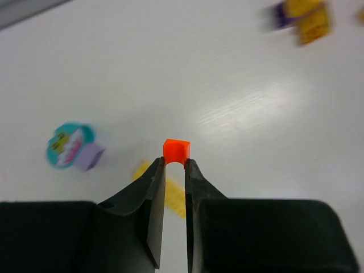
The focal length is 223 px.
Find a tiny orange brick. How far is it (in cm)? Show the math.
Location: (175, 150)
Opposite edges: (162, 150), (189, 155)
Apparent size = sqrt((189 - 162)**2 + (155 - 150)**2) = 27 px
Physical size ~ 1.8 cm
Distance = focal length * physical size / apparent size = 223 * 1.8 / 27 = 14.9 cm
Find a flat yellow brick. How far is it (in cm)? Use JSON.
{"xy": [172, 194], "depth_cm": 30.8}
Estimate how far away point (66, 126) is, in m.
0.276
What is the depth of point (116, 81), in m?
0.305
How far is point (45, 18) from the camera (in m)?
0.300
